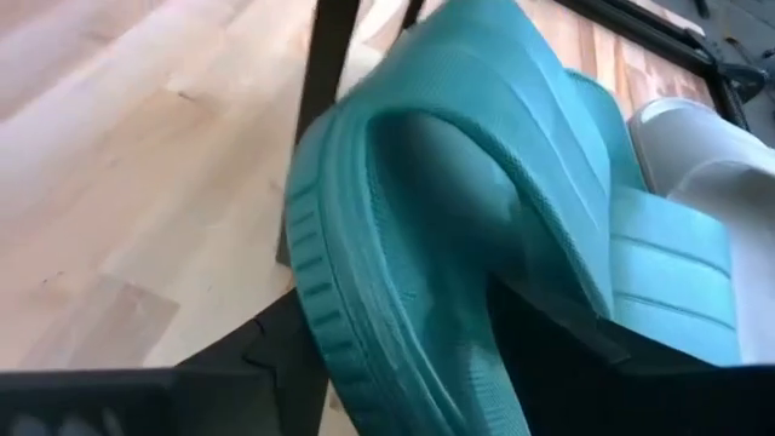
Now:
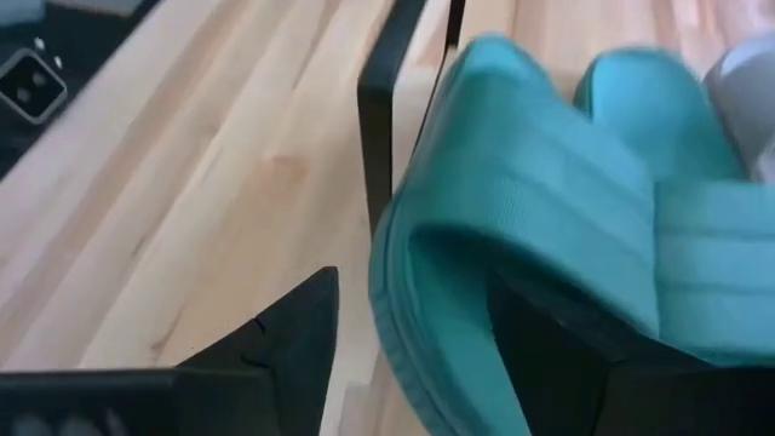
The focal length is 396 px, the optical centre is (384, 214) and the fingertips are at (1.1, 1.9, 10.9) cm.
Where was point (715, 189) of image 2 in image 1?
[649, 199]
